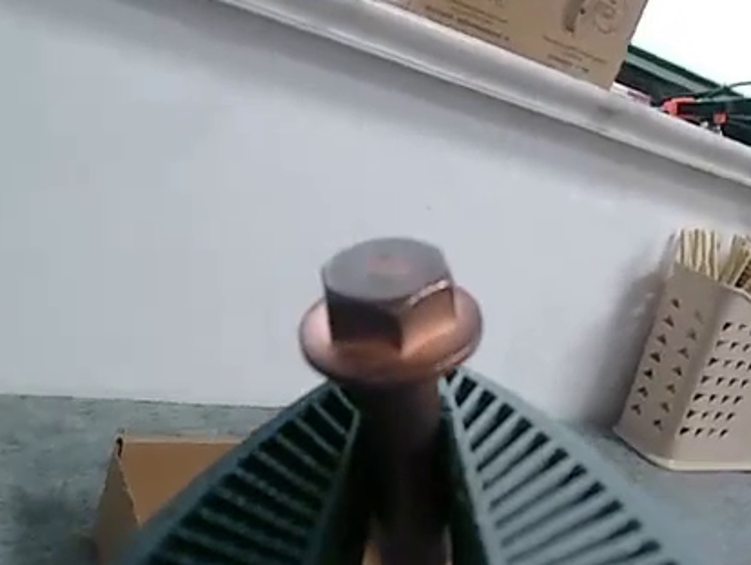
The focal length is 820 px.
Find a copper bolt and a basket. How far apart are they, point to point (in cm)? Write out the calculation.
Copper bolt: pixel (390, 326), depth ≈ 10.1 cm
Basket: pixel (726, 353), depth ≈ 66.5 cm
Difference in the image plane ≈ 24.1 cm
Depth difference = 66.5 − 10.1 = 56.4 cm
Distance = √(difference in the image plane² + depth difference²) = √(24.1² + 56.4²) = 61.3 cm
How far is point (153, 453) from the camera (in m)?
0.36
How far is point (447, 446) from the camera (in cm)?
11.1
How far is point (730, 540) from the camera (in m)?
0.58
